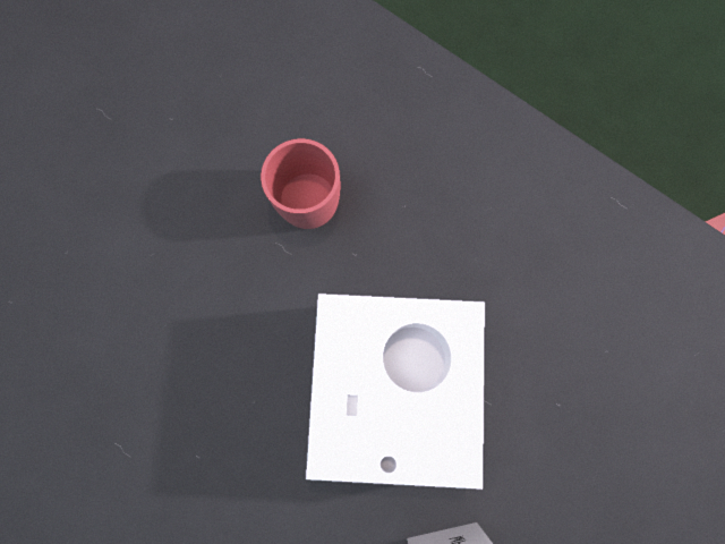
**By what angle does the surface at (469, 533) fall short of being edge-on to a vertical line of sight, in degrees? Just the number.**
0

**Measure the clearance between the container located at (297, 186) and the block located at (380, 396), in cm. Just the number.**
4.8

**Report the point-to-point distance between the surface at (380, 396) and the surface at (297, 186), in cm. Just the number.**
15.0

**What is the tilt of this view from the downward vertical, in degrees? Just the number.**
11

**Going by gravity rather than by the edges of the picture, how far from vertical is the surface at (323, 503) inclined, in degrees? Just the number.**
90

